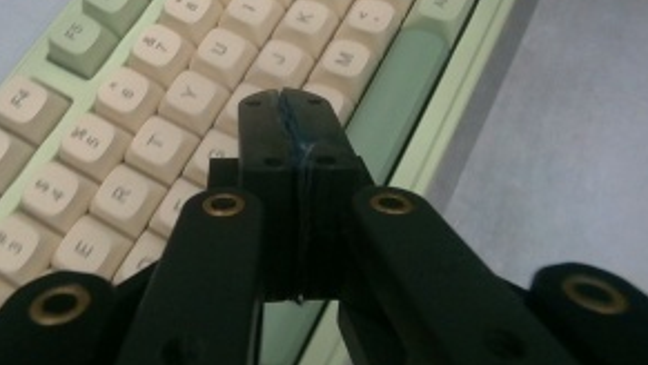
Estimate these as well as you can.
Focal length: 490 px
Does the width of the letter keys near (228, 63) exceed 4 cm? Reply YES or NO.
NO
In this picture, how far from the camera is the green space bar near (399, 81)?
Its depth is about 14.9 cm.
